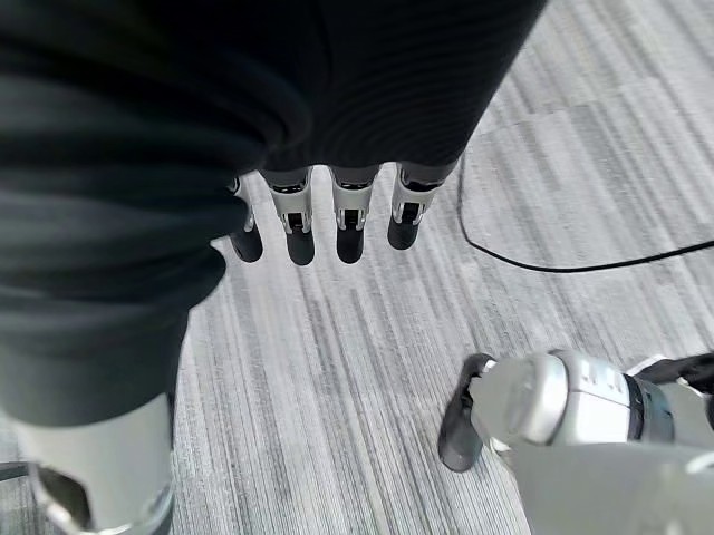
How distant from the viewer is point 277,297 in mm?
648

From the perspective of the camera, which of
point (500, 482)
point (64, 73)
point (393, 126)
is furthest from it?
point (500, 482)

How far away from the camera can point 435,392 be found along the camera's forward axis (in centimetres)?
58.1

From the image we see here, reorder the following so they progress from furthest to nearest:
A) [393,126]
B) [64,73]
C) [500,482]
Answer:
[500,482] > [393,126] > [64,73]

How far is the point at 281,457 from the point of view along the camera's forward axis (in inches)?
23.15

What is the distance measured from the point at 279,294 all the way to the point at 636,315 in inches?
23.78

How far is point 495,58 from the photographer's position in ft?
0.204

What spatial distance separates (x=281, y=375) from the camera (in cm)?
61.1

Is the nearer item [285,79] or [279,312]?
[285,79]

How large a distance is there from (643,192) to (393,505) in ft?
2.257

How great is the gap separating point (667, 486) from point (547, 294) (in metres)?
0.504

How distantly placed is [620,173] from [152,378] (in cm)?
81.8

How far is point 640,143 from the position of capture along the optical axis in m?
0.649

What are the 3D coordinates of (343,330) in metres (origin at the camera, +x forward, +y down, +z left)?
(0.620, 0.082, -0.005)

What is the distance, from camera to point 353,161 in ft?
0.305

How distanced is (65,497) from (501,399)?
285mm

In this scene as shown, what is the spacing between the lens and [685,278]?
0.582 metres

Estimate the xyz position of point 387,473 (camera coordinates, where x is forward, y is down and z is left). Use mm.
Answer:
(566, 303, -76)

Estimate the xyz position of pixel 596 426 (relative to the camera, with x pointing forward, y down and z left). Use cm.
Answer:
(22.6, 9.1, -16.4)

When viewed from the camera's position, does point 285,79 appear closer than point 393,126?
Yes

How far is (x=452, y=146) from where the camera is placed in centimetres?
9.1

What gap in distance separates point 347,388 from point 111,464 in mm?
538
